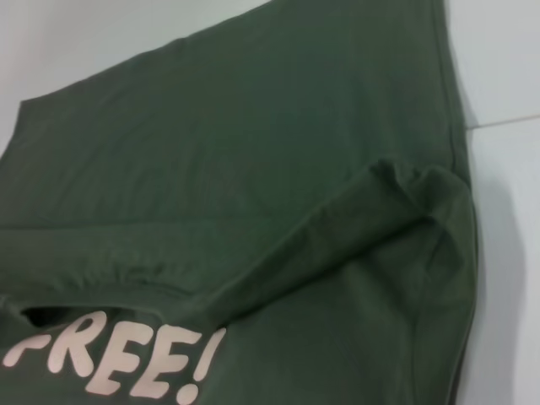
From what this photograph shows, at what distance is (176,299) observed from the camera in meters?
0.36

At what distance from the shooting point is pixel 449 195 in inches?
11.06

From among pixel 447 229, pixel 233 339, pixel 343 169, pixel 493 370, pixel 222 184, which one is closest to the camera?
pixel 493 370

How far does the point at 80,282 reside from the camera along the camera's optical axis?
1.368 ft

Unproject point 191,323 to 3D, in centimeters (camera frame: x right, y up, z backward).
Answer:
(-5.5, -7.8, -33.6)

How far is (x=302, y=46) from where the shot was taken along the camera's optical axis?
47.2 centimetres

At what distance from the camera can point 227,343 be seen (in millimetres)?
318

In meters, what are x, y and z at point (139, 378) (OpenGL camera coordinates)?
(-0.087, -0.112, -0.333)

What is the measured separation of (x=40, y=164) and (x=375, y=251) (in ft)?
1.37

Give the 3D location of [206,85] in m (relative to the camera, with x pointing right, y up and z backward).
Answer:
(-0.068, 0.118, -0.507)

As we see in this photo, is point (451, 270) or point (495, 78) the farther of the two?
point (495, 78)

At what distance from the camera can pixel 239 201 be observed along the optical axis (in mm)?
390

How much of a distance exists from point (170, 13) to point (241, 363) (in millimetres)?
482

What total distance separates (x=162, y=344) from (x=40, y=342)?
0.12 m

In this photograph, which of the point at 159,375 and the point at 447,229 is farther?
the point at 159,375

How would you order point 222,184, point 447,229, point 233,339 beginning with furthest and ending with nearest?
point 222,184, point 233,339, point 447,229

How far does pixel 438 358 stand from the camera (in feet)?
0.82

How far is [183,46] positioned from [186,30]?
3.3 cm

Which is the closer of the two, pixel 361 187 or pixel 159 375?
pixel 361 187

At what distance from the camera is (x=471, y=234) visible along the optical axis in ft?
0.87

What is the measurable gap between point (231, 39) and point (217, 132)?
137 millimetres

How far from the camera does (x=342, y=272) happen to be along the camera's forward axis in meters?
0.30

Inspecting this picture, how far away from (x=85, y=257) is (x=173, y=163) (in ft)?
0.36
